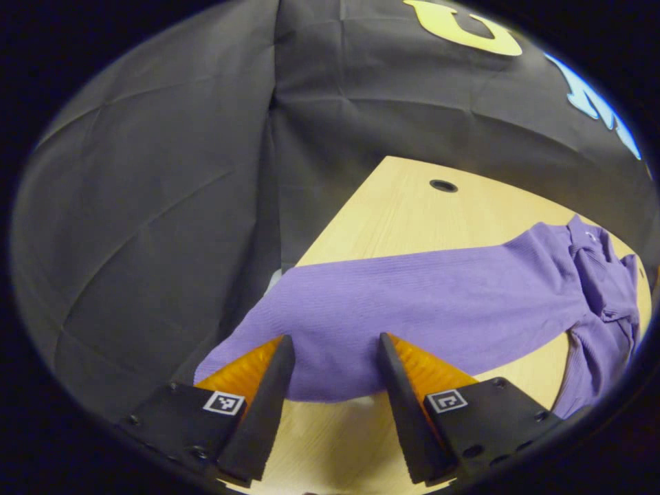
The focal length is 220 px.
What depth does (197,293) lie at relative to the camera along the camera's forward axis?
57.2 centimetres

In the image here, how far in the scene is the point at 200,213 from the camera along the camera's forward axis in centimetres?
55.3

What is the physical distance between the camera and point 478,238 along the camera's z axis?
256 mm

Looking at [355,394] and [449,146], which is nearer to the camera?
[355,394]

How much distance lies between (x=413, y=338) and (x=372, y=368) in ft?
0.140

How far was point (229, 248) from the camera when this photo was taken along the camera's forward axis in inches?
27.46

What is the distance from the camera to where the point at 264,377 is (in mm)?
87

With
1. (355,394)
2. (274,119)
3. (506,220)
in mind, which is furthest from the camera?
(274,119)

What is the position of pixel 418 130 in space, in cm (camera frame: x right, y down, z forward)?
(22.8, -34.8, 46.7)

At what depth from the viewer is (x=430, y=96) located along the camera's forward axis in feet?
1.278

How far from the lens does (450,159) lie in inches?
18.61

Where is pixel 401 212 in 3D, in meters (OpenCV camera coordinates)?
(0.105, -0.060, 0.310)

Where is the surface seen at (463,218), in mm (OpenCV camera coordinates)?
(206, -53, 294)

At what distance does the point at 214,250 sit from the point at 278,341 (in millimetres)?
601

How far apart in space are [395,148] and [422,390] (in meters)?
0.614

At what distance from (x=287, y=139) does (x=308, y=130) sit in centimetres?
9.5

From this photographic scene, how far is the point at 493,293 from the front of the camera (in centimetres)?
16.8

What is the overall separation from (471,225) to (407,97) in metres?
0.434

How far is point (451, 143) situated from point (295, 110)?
1.654ft

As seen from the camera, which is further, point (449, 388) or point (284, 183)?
point (284, 183)

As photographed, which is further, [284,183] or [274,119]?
[284,183]

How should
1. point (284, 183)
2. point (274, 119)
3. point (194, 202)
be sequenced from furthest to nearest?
point (284, 183)
point (274, 119)
point (194, 202)

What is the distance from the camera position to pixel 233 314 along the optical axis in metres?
0.751
